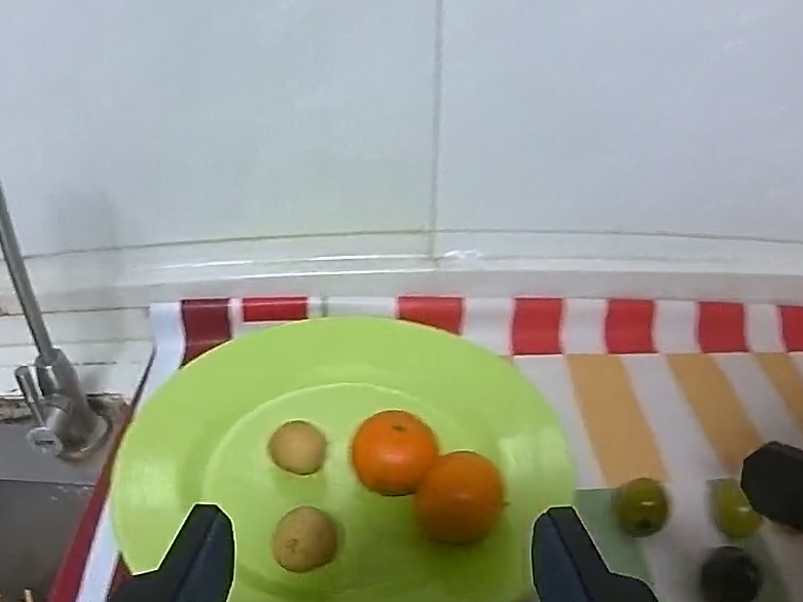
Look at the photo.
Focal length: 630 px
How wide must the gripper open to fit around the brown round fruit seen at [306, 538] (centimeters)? roughly 2.7 cm
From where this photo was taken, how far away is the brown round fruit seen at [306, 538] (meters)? roughly 0.245 m
